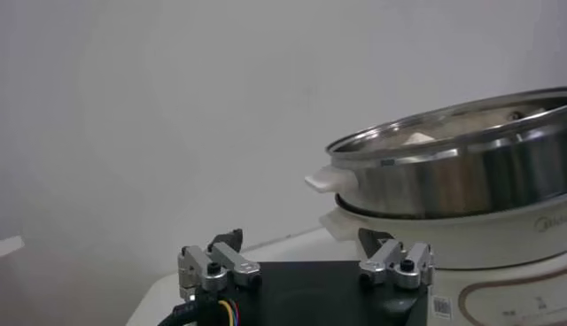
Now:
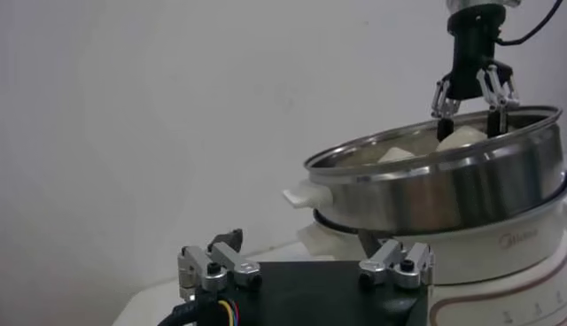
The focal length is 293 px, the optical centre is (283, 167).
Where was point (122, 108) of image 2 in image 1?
[144, 100]
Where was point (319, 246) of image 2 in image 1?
[343, 231]
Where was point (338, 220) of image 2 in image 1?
[362, 204]
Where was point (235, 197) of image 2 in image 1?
[254, 187]
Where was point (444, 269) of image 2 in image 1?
[472, 254]
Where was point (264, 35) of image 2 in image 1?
[281, 24]
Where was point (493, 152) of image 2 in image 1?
[527, 133]
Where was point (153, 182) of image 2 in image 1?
[175, 172]
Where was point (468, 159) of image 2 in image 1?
[498, 141]
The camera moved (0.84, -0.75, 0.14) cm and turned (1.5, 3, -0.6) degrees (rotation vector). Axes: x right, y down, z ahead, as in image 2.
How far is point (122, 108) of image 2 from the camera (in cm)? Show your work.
In image 1: (144, 100)
Lens distortion: small
Corrected for the turn = (144, 100) rotated by (-1.5, -3, 0.6) degrees = (126, 105)
Parallax in x = 126 - 122 = 4 px, too small to triangulate
Depth ≈ 61.0 cm
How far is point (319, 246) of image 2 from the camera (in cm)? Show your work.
In image 1: (343, 231)
Lens distortion: small
Corrected for the turn = (343, 231) rotated by (-1.5, -3, 0.6) degrees = (327, 239)
Parallax in x = 327 - 319 = 8 px, too small to triangulate
Depth ≈ 32.7 cm
